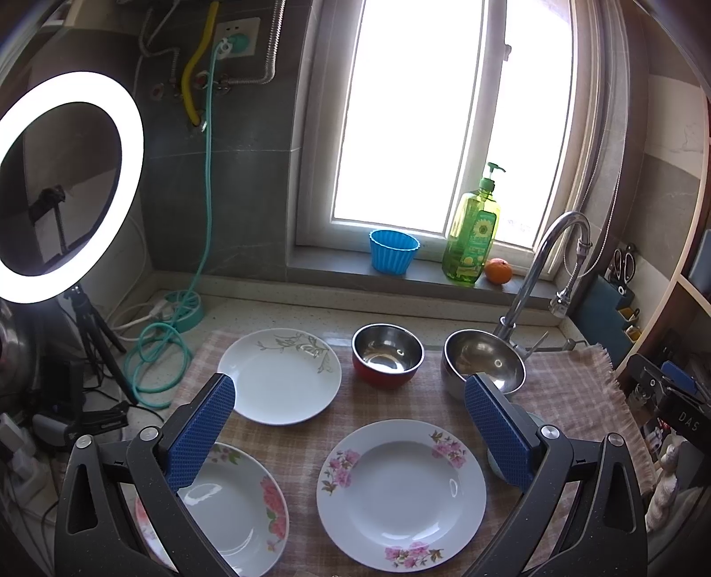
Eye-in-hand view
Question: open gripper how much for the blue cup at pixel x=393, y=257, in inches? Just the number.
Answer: 3.7

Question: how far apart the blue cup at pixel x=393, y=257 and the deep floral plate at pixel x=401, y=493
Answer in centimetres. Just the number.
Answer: 43.3

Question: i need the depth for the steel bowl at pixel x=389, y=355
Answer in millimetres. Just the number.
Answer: 436

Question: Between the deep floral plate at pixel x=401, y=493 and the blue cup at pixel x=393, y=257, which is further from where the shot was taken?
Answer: blue cup

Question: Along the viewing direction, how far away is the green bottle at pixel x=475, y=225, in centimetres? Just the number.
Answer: 51.8

